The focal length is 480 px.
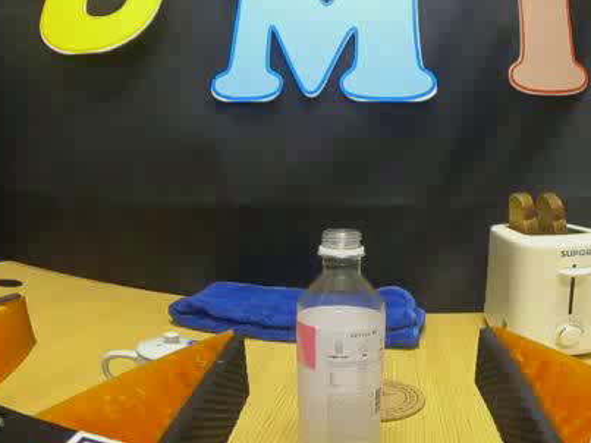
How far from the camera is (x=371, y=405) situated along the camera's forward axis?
0.268 m

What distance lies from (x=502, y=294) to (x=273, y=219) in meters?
0.341

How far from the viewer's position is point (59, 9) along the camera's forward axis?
681mm

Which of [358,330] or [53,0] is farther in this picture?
[53,0]

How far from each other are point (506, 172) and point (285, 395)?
1.551 feet

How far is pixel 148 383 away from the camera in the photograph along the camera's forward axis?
0.119 metres

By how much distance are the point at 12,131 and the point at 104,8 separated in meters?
0.309

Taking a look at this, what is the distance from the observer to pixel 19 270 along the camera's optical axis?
2.410 ft

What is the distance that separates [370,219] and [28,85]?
65.4cm

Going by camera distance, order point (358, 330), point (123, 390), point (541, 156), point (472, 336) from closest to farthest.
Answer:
point (123, 390) → point (358, 330) → point (472, 336) → point (541, 156)

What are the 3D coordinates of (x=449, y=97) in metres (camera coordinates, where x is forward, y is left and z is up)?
(0.627, -0.223, 0.201)

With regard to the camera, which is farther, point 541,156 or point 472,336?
point 541,156

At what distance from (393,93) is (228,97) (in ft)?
0.807

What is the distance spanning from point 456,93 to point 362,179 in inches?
7.91

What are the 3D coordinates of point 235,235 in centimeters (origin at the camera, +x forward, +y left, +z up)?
(69.8, 9.0, -2.5)

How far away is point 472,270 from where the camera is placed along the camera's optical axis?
64.9 cm

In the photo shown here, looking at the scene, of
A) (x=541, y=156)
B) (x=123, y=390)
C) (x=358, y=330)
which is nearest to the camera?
(x=123, y=390)

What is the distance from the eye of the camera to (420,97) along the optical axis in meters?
0.630

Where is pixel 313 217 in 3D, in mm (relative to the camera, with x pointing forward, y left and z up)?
(673, -25, 6)

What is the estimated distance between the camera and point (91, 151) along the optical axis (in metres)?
0.718

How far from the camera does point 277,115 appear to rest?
662mm

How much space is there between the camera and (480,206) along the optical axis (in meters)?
0.638

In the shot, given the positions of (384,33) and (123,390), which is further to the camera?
(384,33)
